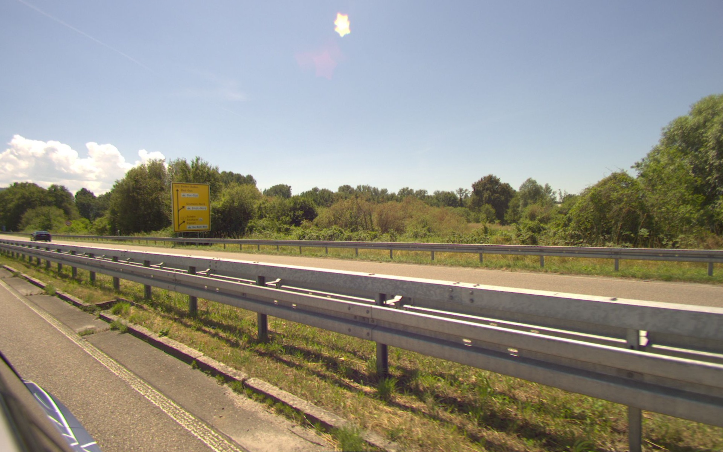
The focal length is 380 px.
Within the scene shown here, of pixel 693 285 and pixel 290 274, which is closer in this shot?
pixel 693 285

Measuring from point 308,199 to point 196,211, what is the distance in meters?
11.5

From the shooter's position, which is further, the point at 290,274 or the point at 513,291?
the point at 290,274

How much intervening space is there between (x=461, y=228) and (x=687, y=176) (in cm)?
1501

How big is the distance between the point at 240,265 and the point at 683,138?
29.5 metres

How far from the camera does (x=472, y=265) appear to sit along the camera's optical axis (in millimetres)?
13356

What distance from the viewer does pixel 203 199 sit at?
110 feet

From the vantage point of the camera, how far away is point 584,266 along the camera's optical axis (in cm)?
1200

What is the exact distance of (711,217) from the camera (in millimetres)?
13711

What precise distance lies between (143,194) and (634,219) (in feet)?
162

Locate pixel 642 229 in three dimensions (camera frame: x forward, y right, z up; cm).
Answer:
(1363, 1042, -17)

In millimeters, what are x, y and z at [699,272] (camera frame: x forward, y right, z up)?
(9932, 9079, -1222)

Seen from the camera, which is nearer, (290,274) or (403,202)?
(290,274)

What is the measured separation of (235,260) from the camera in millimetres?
20119

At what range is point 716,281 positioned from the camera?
8.94 m

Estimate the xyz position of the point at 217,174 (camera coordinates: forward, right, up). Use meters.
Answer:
(42.14, -15.54, 5.43)

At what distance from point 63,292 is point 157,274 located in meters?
2.77

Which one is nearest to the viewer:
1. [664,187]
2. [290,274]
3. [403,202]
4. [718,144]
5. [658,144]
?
[290,274]

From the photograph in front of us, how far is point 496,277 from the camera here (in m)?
11.0

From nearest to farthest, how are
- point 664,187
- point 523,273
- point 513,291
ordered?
point 513,291, point 523,273, point 664,187

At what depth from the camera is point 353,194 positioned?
3150 centimetres

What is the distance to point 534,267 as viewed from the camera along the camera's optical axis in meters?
12.4

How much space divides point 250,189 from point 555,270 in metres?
41.9
